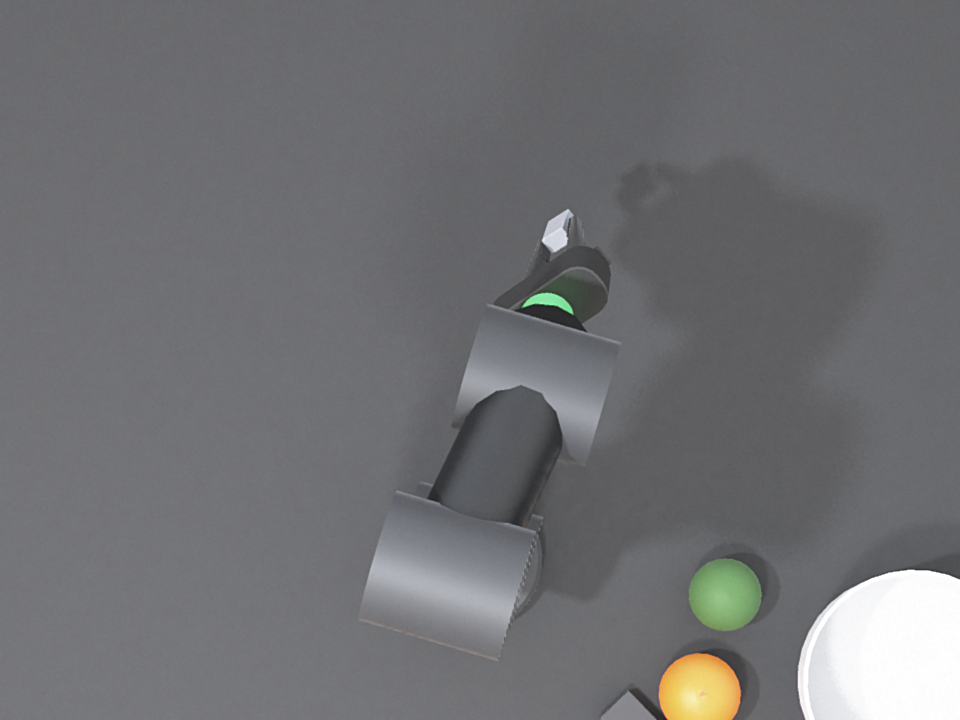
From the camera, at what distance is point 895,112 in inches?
131.85

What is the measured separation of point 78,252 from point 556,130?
463 mm

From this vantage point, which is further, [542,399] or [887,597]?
[887,597]

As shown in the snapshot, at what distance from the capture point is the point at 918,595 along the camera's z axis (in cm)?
331.3

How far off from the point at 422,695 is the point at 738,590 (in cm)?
31.2

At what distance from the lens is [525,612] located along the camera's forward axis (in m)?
3.322

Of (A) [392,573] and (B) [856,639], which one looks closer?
(A) [392,573]

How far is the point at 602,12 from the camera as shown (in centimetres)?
336.0

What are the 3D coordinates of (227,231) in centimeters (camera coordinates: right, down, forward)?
(-23.7, -12.0, 335.1)

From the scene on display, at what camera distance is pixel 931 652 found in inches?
130.29

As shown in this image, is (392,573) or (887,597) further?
(887,597)

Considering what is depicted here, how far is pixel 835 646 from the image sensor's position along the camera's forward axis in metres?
3.311

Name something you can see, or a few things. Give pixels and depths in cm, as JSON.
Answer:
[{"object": "block", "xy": [557, 232], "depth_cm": 314.2}]

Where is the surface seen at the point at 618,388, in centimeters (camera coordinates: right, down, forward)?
(12.9, 2.7, 333.5)

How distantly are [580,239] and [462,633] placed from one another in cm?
48.8

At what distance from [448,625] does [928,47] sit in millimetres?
908

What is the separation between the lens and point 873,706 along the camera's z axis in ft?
10.849

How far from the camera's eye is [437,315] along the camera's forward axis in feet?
10.967
